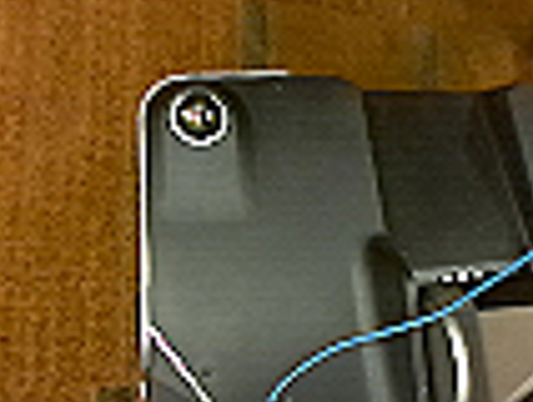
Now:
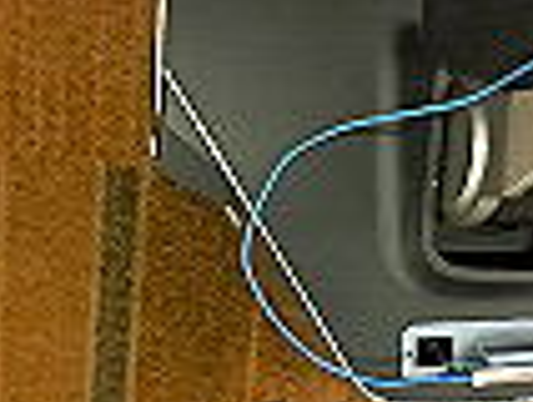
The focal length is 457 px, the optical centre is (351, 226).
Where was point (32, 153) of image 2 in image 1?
[23, 392]
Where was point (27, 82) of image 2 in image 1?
[18, 324]
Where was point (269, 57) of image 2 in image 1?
[248, 294]
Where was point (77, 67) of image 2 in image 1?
[68, 299]
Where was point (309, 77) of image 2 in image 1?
[288, 305]
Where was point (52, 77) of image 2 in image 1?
[45, 314]
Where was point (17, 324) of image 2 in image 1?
out of view
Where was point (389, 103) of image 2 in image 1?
[367, 315]
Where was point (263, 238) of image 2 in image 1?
out of view
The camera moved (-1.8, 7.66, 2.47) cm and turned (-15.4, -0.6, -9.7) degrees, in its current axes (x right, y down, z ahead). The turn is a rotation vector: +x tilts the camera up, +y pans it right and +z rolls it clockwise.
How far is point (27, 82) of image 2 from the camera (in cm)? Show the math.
Match in image 1: (18, 324)
Lens distortion: small
With the camera's turn undone = (18, 324) rotated by (15.4, 0.6, 9.7) degrees = (26, 144)
Disparity in y = 144 − 82 = 62 px
Pixels from centre = 144 − 226 = -82 px
Depth = (focal length × move down − pixels from centre × move ahead) / disparity = (457 × 7.66 − (-82) × 2.47) / 62 = (3500.62 − (-202.54)) / 62 = 3703.16 / 62 = 59.7 cm
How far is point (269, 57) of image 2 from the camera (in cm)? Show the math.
Match in image 1: (248, 294)
Lens distortion: small
With the camera's turn undone = (248, 294) rotated by (15.4, 0.6, 9.7) degrees = (253, 153)
Disparity in y = 153 − 57 = 96 px
Pixels from centre = 153 − 226 = -73 px
Depth = (focal length × move down − pixels from centre × move ahead) / disparity = (457 × 7.66 − (-73) × 2.47) / 96 = (3500.62 − (-180.31)) / 96 = 3680.93 / 96 = 38.3 cm
